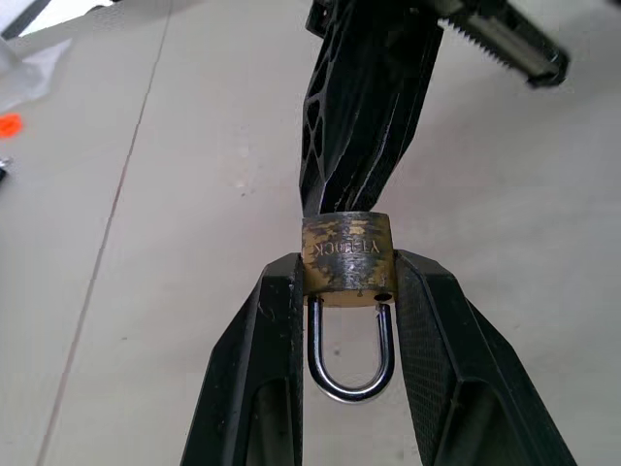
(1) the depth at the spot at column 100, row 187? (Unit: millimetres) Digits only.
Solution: 298
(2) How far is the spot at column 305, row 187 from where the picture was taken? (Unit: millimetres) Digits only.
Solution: 115
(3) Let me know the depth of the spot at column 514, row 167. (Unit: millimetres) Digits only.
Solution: 201
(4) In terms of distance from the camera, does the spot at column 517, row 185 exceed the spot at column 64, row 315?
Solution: No
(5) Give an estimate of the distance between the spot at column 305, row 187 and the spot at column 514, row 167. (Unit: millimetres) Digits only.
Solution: 141
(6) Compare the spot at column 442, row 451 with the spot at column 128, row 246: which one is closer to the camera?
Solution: spot at column 442, row 451
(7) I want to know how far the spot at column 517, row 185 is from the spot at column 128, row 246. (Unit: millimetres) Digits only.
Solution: 234
